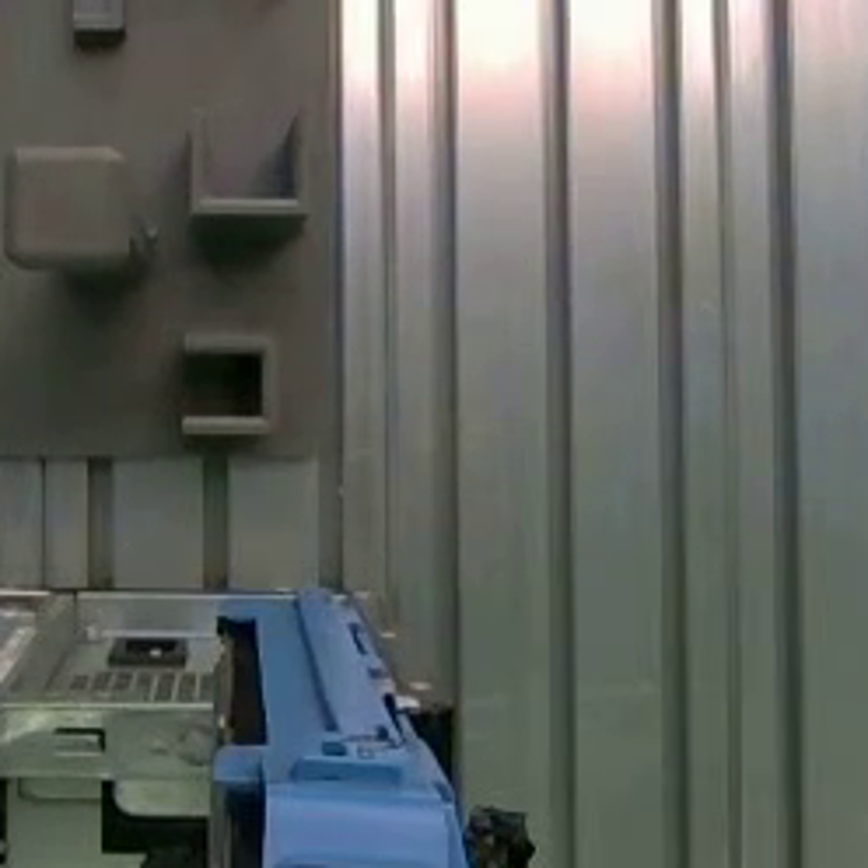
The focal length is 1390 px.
(1) Pushing the grey holder block near <75, 211> rightward: does that bring it nearer the image centre?
Solution: Yes
(2) Which way does the grey holder block near <75, 211> travel if it's shoved outward, away from the photo's middle, left or right?
Solution: Left
